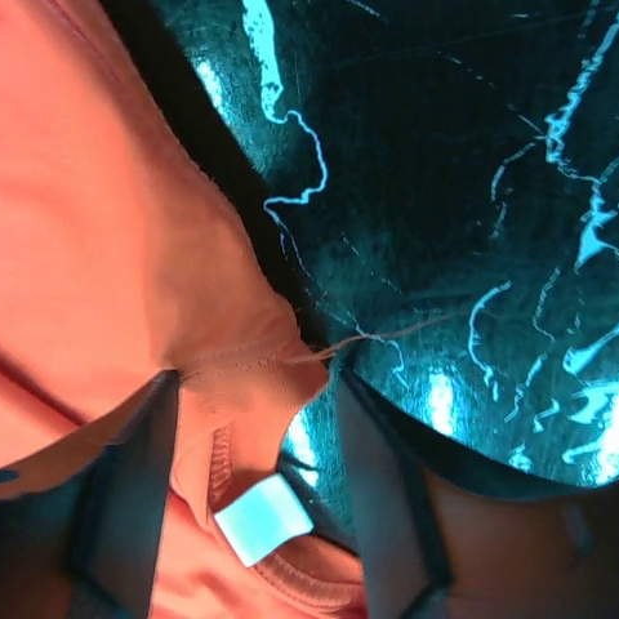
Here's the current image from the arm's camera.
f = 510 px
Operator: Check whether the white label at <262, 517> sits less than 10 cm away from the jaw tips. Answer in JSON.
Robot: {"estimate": true}
